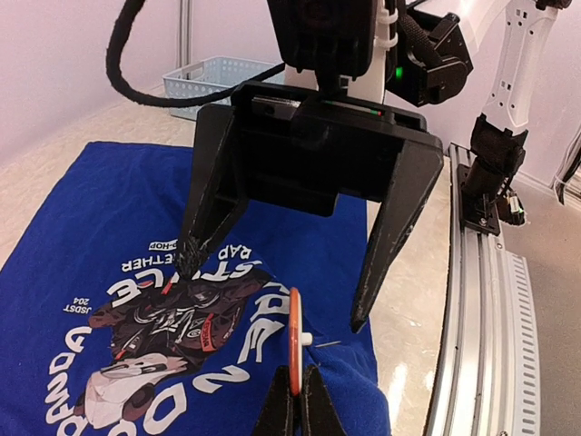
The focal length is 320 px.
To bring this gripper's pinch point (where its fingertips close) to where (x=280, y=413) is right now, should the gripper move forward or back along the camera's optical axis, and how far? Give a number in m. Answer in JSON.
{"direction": "back", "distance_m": 0.028}

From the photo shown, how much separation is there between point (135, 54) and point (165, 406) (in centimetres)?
74.6

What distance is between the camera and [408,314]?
0.304 m

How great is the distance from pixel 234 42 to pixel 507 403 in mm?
882

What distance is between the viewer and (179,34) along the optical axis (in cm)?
74.1

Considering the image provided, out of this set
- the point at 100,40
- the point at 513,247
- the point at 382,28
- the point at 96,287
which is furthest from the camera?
the point at 100,40

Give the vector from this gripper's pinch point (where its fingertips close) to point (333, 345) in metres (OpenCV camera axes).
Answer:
(0.035, 0.059, 0.168)

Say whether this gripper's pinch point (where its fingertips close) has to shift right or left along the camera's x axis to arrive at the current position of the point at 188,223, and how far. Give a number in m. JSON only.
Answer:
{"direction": "left", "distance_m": 0.045}

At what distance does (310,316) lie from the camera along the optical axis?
285mm

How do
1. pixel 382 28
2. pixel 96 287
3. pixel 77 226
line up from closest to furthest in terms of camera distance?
pixel 382 28 < pixel 96 287 < pixel 77 226

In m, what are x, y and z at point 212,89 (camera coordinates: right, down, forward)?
(-0.136, -0.224, 0.515)

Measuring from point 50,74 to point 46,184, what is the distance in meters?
0.253

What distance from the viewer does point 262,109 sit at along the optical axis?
0.149 metres

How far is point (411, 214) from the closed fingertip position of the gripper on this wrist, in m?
0.073

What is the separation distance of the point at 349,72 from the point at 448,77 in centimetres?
15.1

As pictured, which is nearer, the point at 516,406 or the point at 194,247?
the point at 194,247

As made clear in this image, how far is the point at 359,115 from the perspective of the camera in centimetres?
14.3

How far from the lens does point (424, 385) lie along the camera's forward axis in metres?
0.244

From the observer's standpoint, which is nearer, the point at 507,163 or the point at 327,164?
the point at 327,164

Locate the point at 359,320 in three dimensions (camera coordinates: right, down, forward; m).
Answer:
(0.025, 0.037, 0.111)

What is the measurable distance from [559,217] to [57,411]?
81.6cm

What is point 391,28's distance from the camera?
0.120 meters

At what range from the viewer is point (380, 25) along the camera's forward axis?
4.54 inches

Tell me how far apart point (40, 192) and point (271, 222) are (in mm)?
348

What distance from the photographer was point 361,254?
1.174ft

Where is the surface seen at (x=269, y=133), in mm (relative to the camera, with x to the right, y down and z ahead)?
(-11, -42, 153)

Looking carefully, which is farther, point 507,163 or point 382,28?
point 507,163
